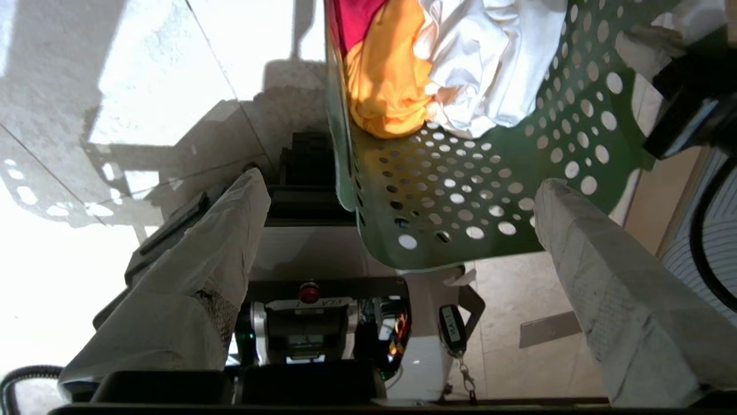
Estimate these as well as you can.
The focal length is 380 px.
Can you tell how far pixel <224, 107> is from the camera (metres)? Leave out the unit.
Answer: 0.611
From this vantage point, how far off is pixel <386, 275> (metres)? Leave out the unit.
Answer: 0.520
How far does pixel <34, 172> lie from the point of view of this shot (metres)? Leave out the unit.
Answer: 0.622
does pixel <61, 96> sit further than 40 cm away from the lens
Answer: yes
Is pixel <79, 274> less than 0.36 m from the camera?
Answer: no
